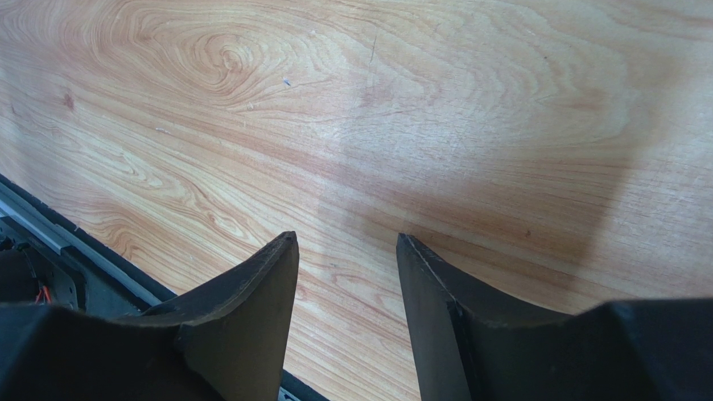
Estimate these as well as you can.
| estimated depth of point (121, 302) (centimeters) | 31.5 |
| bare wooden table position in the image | (420, 100) |
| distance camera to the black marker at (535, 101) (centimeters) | not visible |
